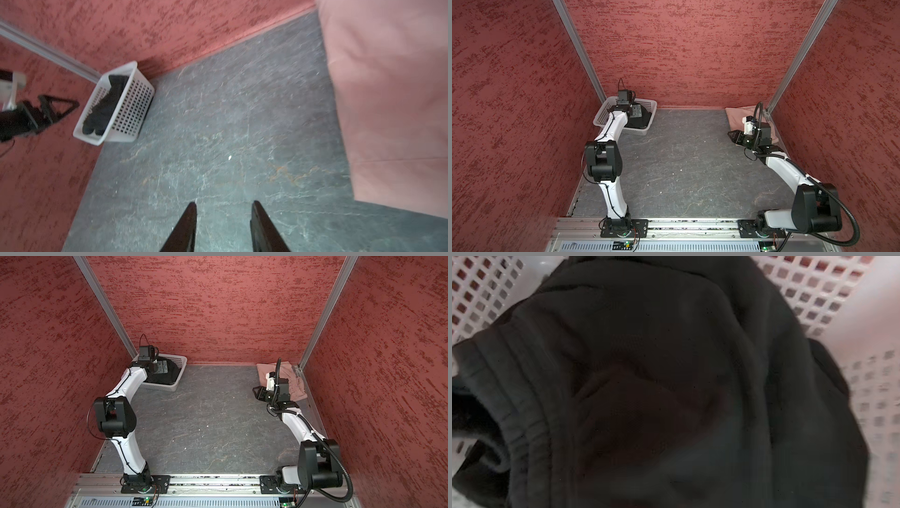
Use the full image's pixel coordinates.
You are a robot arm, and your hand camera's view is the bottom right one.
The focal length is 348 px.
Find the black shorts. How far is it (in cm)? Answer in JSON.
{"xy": [657, 402], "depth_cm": 19.3}
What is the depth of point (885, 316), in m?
0.222
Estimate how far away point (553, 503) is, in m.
0.161
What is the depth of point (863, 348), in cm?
23.5
